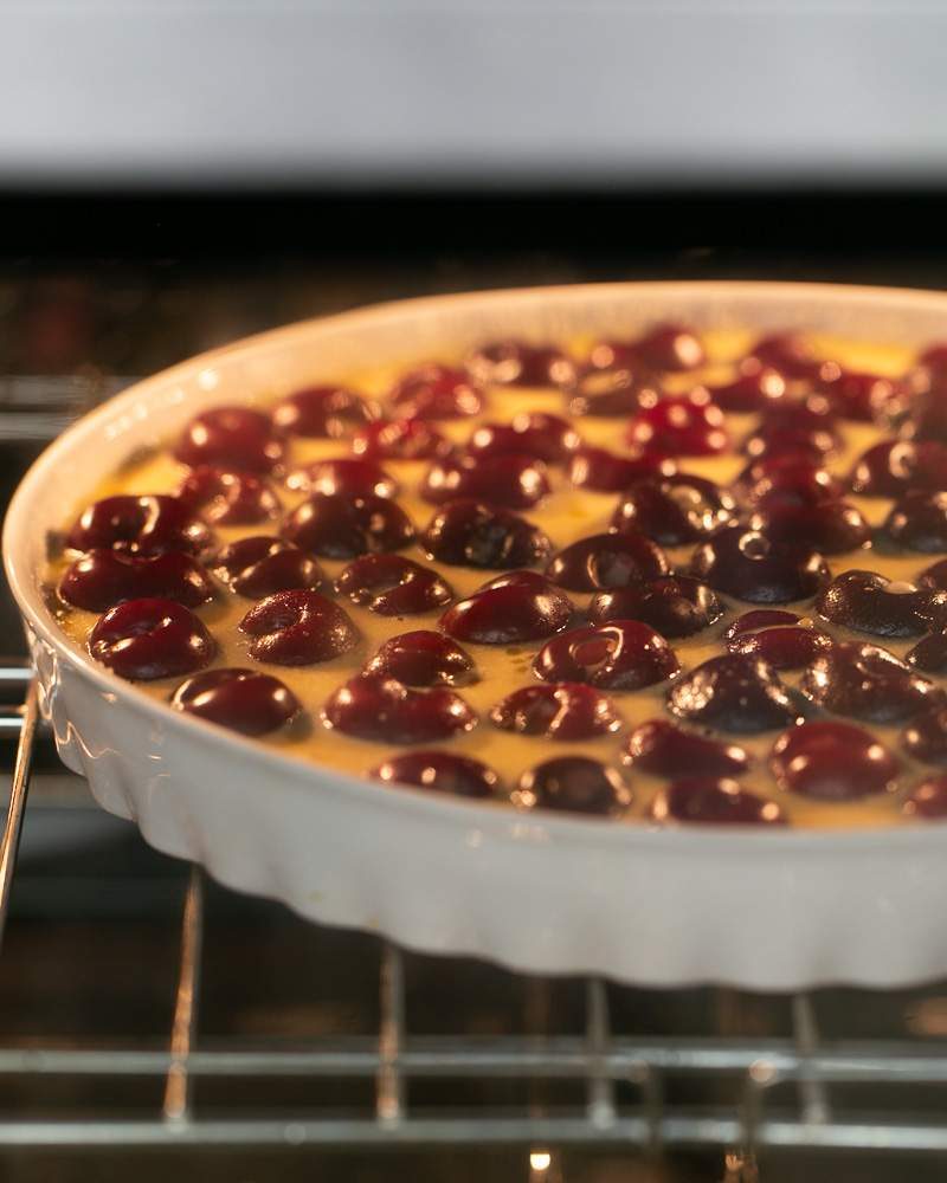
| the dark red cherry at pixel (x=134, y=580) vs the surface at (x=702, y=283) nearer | The dark red cherry at pixel (x=134, y=580) |
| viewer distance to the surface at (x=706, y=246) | 53.1 cm |
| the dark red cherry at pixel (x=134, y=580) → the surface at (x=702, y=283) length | 16.5 cm |
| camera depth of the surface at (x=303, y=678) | 41.7 cm |
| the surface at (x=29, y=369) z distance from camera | 53.4 cm |
